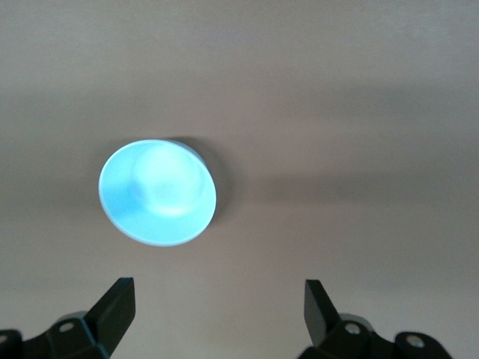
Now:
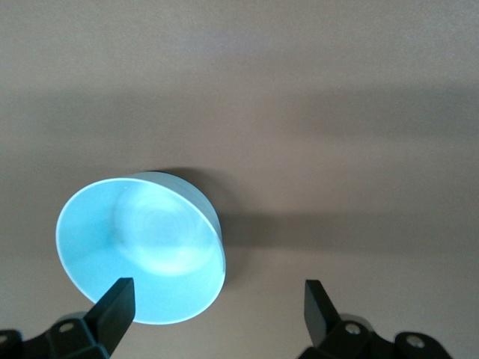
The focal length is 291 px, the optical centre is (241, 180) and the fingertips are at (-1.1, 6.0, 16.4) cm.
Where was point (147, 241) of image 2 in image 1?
[158, 191]
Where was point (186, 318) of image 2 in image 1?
[185, 240]
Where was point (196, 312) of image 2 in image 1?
[194, 233]
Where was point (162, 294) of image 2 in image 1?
[168, 228]
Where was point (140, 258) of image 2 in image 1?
[152, 204]
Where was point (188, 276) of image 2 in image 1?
[188, 214]
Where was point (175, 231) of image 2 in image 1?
[178, 182]
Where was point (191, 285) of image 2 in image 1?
[189, 220]
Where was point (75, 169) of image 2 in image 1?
[102, 140]
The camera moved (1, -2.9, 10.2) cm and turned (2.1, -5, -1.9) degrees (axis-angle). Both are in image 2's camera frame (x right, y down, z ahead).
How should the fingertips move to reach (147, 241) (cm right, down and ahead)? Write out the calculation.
Match in image 1: (158, 191)
Lens distortion: small
With the camera's turn undone = (158, 191) rotated by (-2.1, 5, 1.9) degrees = (184, 199)
Parallax in y = 199 - 241 = -42 px
Pixels from centre = 199 - 180 = 19 px
Depth = (focal length * move down - pixels from centre * move ahead) / parallax = (291 * (-2.9) - 19 * 10.2) / (-42) = (-843.9 - 193.8) / (-42) = -1037.7 / (-42) = 24.7 cm
Right of the camera = (x - centre x) * depth / focal length = (147 - 241) * 24.7 / 291 = -8.0 cm
Down from the camera = (y - centre y) * depth / focal length = (241 - 180) * 24.7 / 291 = 5.2 cm
From the fingertips = (right, down, depth) - fingertips = (-8.0, 5.2, 24.7) - (-1.1, 6.0, 16.4) = (-6.9, -0.8, 8.3) cm
If I closed now, would that point be between the fingertips? no
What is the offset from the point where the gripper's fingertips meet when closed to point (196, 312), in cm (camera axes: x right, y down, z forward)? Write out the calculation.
Match in image 1: (194, 233)
Lens distortion: small
With the camera's turn undone = (194, 233) rotated by (-2.1, 5, 1.9) degrees = (218, 242)
Parallax in y = 242 - 312 = -70 px
Pixels from centre = 242 - 180 = 62 px
Depth = (focal length * move down - pixels from centre * move ahead) / parallax = (291 * (-2.9) - 62 * 10.2) / (-70) = (-843.9 - 632.4) / (-70) = -1476.3 / (-70) = 21.1 cm
Right of the camera = (x - centre x) * depth / focal length = (196 - 241) * 21.1 / 291 = -3.3 cm
Down from the camera = (y - centre y) * depth / focal length = (312 - 180) * 21.1 / 291 = 9.6 cm
From the fingertips = (right, down, depth) - fingertips = (-3.3, 9.6, 21.1) - (-1.1, 6.0, 16.4) = (-2.2, 3.6, 4.7) cm
If I closed now, would that point be between the fingertips? no
